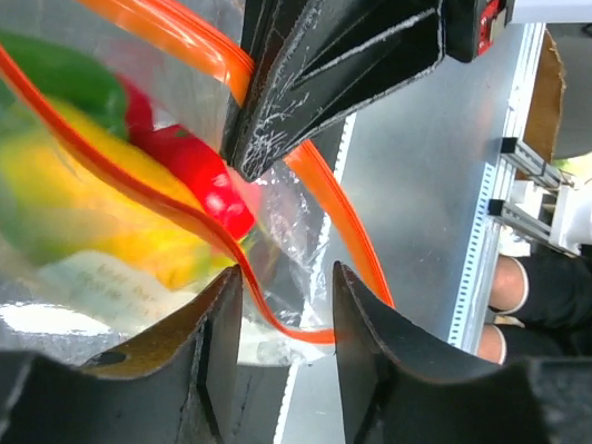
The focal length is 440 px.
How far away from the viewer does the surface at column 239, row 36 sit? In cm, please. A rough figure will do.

~40 centimetres

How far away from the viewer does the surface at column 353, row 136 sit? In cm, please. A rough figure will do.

~51 centimetres

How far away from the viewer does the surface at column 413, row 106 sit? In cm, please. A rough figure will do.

~59 centimetres

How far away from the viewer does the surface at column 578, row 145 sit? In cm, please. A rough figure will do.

~124 centimetres

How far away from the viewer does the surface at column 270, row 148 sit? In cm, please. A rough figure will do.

~15 centimetres

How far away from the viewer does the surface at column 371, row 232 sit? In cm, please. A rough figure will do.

~56 centimetres

